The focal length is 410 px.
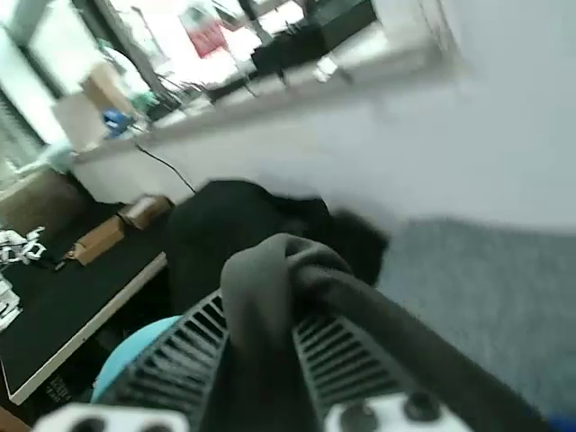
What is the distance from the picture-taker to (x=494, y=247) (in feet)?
1.702

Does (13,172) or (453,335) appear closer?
(453,335)

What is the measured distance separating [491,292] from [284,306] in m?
0.432

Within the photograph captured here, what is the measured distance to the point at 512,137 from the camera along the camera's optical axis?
44.6cm

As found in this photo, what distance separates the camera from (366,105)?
1.764 feet

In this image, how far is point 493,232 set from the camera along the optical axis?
0.537 metres

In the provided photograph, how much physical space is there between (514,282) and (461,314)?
7.0 cm

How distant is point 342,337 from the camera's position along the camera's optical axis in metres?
0.098

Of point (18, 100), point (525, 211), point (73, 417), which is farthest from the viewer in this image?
point (18, 100)

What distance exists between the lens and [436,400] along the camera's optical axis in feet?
0.248

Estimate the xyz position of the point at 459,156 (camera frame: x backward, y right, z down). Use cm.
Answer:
(-50.3, 21.4, -7.5)

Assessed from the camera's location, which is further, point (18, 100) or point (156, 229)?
point (18, 100)

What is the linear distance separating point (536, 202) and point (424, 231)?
0.531 feet

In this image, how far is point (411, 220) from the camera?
630 millimetres

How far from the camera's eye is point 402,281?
0.550 meters

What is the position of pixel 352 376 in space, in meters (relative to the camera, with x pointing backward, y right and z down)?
(-0.087, 0.014, 0.034)

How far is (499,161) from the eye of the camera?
0.476m

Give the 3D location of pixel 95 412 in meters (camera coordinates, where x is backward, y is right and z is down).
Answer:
(-0.072, -0.034, 0.035)

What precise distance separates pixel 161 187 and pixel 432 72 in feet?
3.028

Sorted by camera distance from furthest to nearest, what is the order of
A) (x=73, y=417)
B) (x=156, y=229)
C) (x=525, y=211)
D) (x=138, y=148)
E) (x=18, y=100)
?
(x=18, y=100) > (x=156, y=229) > (x=138, y=148) > (x=525, y=211) > (x=73, y=417)

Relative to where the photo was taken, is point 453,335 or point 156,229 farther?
point 156,229

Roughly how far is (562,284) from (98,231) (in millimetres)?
1477

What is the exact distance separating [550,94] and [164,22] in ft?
3.064
